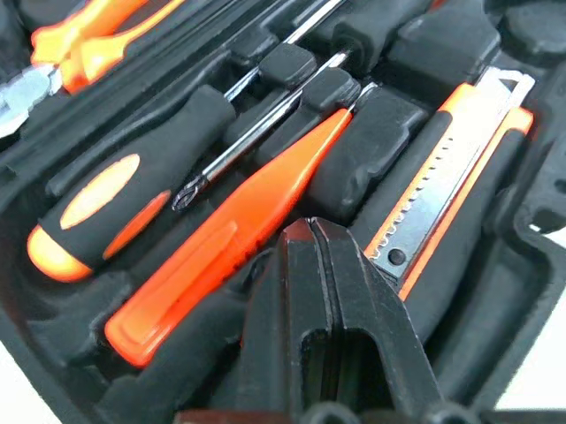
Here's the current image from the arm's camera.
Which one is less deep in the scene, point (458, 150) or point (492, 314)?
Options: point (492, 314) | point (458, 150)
point (492, 314)
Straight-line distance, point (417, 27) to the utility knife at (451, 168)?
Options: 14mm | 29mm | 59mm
59mm
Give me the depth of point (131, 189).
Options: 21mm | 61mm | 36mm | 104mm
104mm
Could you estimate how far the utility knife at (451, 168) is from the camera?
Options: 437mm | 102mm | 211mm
102mm
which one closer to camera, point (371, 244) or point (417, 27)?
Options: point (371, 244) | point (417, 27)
point (371, 244)
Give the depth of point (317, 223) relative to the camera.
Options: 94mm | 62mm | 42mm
94mm
